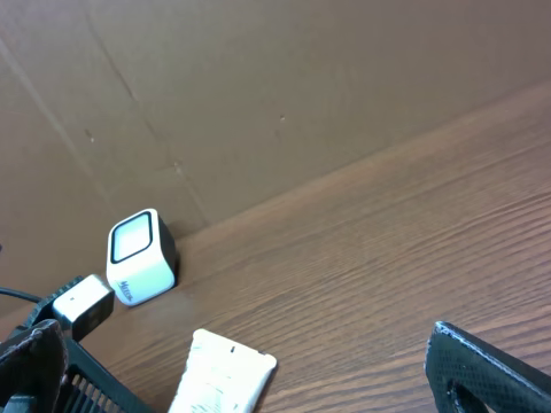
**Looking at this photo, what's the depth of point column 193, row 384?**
about 290 mm

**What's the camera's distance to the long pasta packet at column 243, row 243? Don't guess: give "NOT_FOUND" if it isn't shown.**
NOT_FOUND

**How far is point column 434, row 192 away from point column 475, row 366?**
about 421 mm

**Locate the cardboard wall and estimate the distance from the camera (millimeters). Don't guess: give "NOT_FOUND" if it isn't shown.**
column 225, row 103, 588 mm

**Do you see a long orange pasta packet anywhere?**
no

